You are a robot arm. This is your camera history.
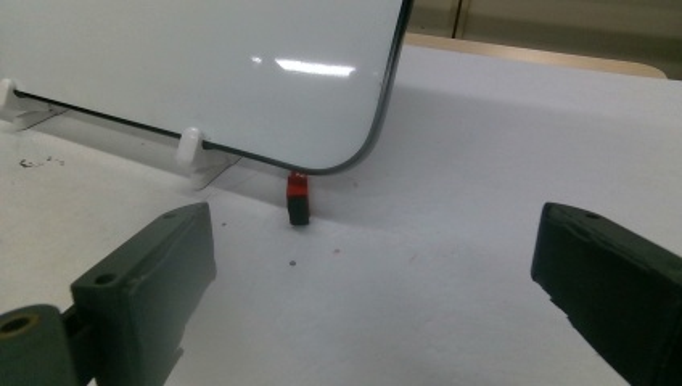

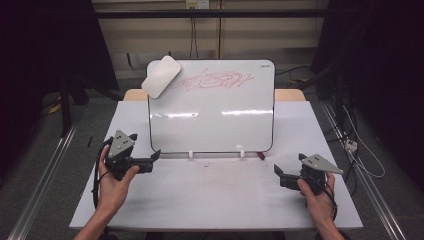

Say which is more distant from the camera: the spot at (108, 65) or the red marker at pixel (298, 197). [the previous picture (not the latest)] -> the spot at (108, 65)
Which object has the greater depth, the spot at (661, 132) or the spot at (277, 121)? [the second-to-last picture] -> the spot at (661, 132)
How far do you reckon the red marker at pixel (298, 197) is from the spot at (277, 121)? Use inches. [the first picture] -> 1.6 in
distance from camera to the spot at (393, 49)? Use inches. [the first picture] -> 6.3 in
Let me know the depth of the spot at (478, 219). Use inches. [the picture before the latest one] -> 7.3 in
